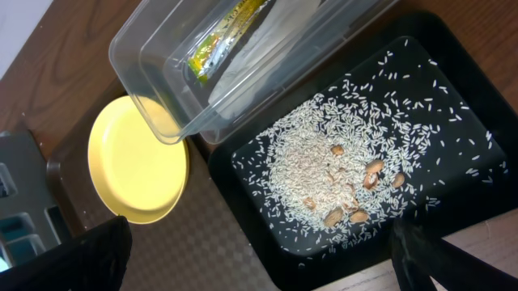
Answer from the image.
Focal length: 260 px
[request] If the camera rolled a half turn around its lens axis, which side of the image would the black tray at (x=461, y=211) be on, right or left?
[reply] left
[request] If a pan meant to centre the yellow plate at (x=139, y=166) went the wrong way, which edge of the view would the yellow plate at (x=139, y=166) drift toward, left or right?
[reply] left
